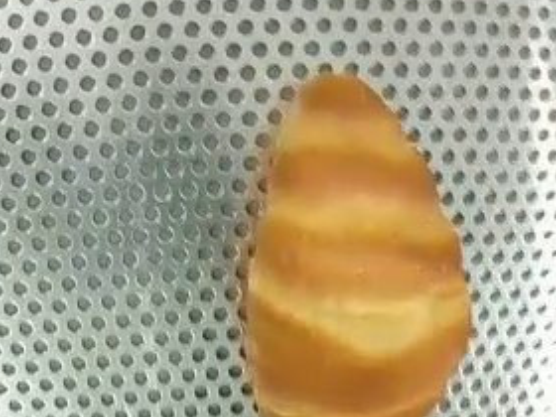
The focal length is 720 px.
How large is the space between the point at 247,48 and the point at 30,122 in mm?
70

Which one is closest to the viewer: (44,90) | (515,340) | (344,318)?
(344,318)

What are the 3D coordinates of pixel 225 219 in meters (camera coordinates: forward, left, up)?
(0.227, 0.017, -0.003)

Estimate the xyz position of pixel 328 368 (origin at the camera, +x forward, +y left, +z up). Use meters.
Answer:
(0.192, -0.014, -0.043)

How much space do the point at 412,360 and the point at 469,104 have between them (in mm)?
90

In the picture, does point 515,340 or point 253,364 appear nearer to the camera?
point 253,364

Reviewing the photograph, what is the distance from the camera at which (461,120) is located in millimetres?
233

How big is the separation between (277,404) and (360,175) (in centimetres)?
7.1

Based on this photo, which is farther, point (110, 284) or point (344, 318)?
point (110, 284)

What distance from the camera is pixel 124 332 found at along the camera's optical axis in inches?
8.99

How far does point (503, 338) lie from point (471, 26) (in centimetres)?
11.1

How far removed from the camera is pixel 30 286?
0.721 ft

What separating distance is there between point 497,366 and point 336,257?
102 mm

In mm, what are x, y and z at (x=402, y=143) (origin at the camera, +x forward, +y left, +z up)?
(199, -35, 18)

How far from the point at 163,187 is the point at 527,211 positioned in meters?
0.12

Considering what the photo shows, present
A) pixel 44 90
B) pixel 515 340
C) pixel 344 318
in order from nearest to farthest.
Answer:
1. pixel 344 318
2. pixel 44 90
3. pixel 515 340

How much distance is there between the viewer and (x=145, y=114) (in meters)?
0.22

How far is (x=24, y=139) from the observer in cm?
21.1

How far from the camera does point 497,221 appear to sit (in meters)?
0.24

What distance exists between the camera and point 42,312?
0.729ft

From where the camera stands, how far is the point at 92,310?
0.23 metres

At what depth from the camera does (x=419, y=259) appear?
7.63 inches

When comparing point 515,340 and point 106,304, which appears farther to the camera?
point 515,340
